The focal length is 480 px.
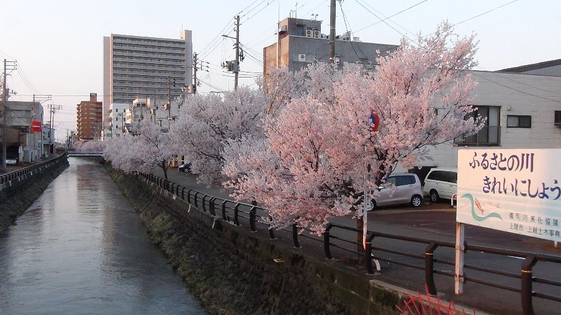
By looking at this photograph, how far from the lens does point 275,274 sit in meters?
10.5

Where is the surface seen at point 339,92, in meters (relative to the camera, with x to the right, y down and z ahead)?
(1.09, -1.22, 8.86)

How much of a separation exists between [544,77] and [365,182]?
20.0 metres

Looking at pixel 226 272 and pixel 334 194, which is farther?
pixel 226 272

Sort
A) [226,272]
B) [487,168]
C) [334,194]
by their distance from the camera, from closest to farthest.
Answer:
[487,168] → [334,194] → [226,272]

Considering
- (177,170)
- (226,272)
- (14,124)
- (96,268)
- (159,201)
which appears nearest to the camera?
(226,272)

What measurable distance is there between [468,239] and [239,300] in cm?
632

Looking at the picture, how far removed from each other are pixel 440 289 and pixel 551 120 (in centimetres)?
2072

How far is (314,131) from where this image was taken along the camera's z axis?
8189 mm

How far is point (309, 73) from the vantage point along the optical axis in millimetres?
20445

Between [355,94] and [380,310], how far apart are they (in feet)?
11.7

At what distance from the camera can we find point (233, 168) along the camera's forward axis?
396 inches

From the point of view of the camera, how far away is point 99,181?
174 feet

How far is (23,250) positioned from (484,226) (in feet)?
58.1

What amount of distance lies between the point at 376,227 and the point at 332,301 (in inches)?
275

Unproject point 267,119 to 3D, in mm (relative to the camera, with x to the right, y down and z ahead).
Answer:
(-298, -849, 10576)

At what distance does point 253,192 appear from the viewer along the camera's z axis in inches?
350

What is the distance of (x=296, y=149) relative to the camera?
332 inches

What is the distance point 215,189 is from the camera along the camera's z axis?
3083cm

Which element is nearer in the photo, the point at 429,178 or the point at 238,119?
the point at 238,119

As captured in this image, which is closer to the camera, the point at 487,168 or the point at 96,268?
the point at 487,168

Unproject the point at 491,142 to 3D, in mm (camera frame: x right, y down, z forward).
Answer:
(10333, -714, 23420)

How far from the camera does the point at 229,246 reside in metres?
13.8
